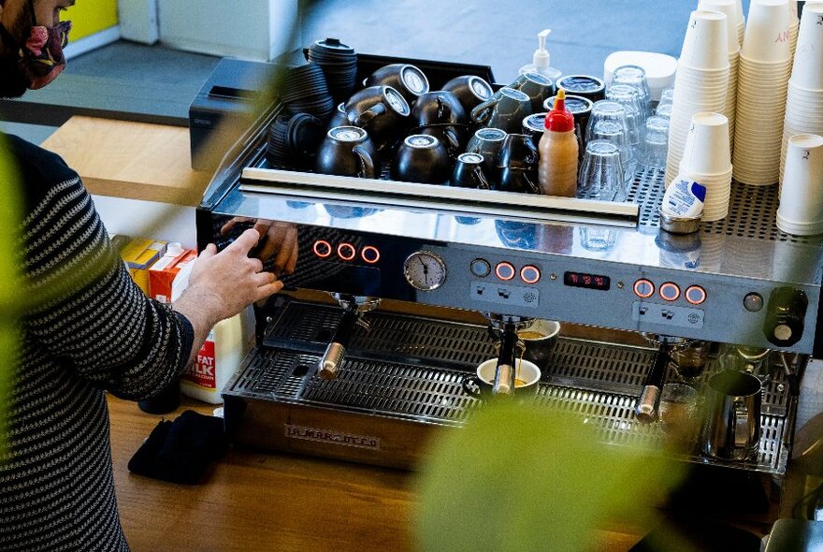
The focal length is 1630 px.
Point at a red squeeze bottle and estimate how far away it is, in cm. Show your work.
Pixel: (558, 152)
Endpoints: (557, 195), (561, 88)
Span in pixels = √((561 − 557)² + (195 − 88)²) = 107 px
Real span ≈ 16.0 cm
Depth = focal length × real span / span in pixels = 1630 × 16.0 / 107 = 243.7 cm
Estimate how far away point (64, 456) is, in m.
2.121
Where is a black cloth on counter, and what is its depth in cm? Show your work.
Pixel: (180, 448)
Endpoints: (131, 471), (223, 428)
Span in pixels = √((223 − 131)² + (471 − 428)²) = 102 px
Real span ≈ 16.8 cm
Depth = focal length × real span / span in pixels = 1630 × 16.8 / 102 = 268.5 cm
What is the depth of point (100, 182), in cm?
293.3
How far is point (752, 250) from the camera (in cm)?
235.6
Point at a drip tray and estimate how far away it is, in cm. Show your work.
Pixel: (429, 390)
Endpoints: (233, 381), (785, 404)
Span in pixels = √((785 − 233)² + (404 − 381)²) = 552 px
Real span ≈ 91.6 cm
Depth = focal length × real span / span in pixels = 1630 × 91.6 / 552 = 270.5 cm
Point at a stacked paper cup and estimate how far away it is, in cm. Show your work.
Pixel: (698, 79)
Endpoints: (668, 184), (716, 12)
Span in pixels = √((716 − 668)² + (184 − 12)²) = 179 px
Real span ≈ 26.1 cm
Depth = focal length × real span / span in pixels = 1630 × 26.1 / 179 = 237.7 cm
